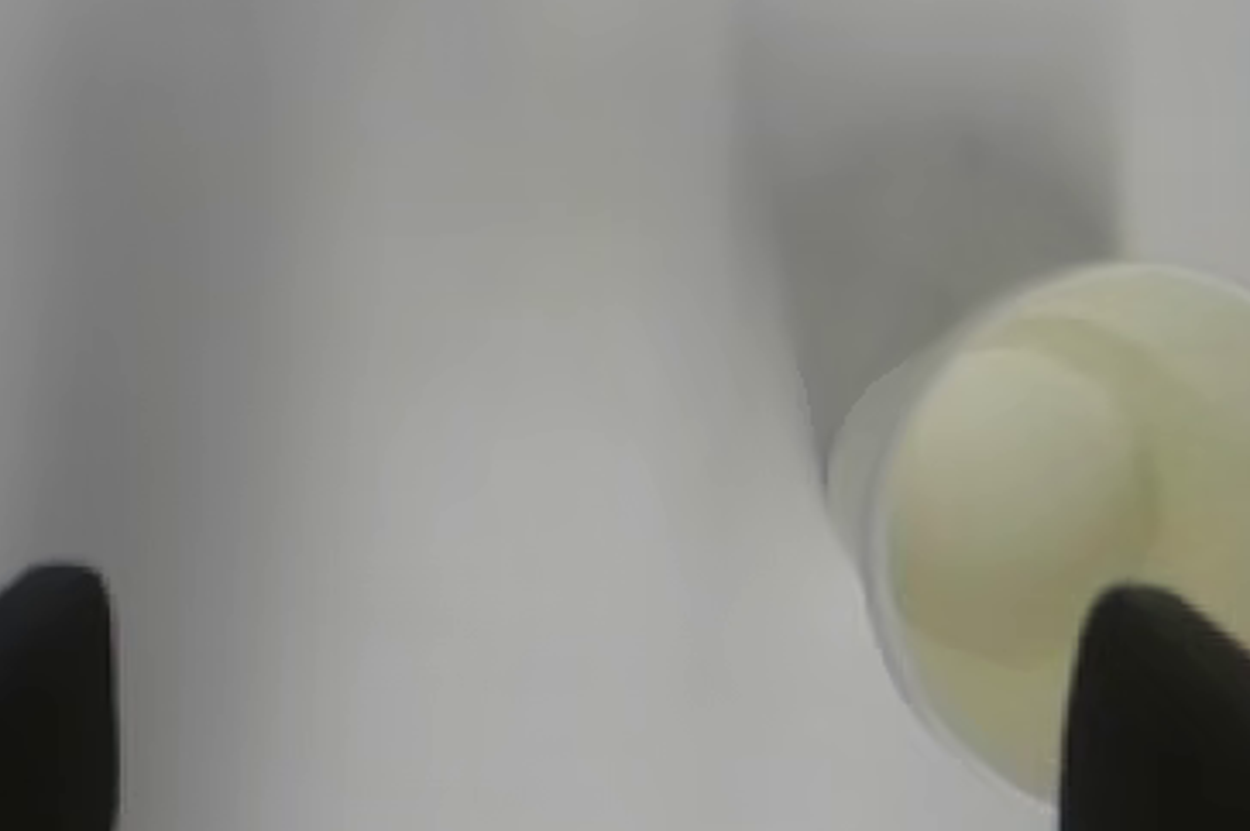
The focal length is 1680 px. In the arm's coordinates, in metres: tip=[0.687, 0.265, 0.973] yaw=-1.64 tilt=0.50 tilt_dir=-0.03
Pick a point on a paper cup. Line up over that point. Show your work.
Paper cup: pixel (1145, 533)
Spot straight below the gripper: (619, 514)
Offset right in the image ~ 0.097 m
Offset up in the image ~ -0.003 m
Image right, in the arm's axes = (cos(yaw), sin(yaw)) = (cos(-1.64), sin(-1.64)) = (-0.069, -0.998)
Image up, in the arm's axes = (-sin(yaw), cos(yaw)) = (0.998, -0.069)
Move = offset right * image right + offset up * image up = 0.097 * (-0.069, -0.998) + (-0.003) * (0.998, -0.069) = (-0.010, -0.097) m
Target = tip + move = (0.687, 0.265) + (-0.010, -0.097) = (0.677, 0.168) m
Distance to move = sqrt((-0.010)**2 + (-0.097)**2) = 0.098 m
Lined up already (within 0.02 m)? 0.098 >= 0.02, so no
